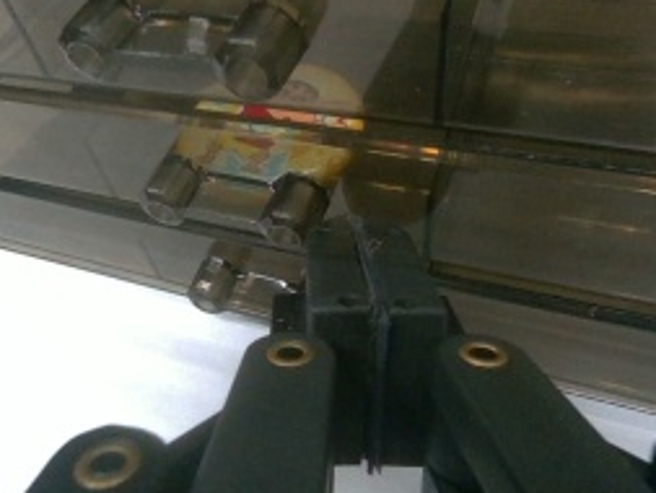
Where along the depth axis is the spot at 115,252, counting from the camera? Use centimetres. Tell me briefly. 14.8 cm or so.
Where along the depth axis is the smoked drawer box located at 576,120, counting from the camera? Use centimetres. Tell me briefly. 7.8 cm or so.
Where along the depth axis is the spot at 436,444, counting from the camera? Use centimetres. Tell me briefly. 7.8 cm or so.
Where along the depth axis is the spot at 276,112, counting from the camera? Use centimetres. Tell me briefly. 9.2 cm or so.
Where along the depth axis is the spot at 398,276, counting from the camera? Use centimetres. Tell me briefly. 8.3 cm or so.
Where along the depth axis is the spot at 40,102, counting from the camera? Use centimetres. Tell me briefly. 10.8 cm or so.
